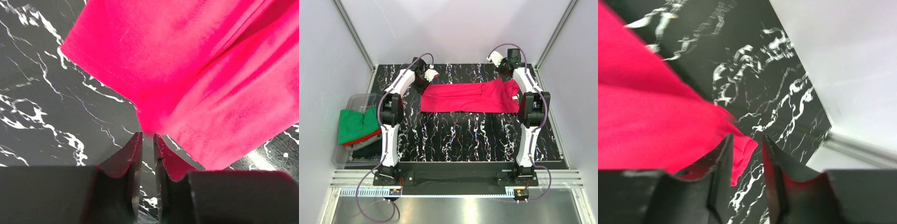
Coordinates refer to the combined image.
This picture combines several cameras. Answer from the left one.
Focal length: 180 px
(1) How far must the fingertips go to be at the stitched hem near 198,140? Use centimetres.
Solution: Approximately 6.6cm.
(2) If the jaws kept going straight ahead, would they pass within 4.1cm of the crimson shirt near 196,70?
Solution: No.
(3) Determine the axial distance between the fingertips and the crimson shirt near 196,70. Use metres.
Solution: Roughly 0.049m.
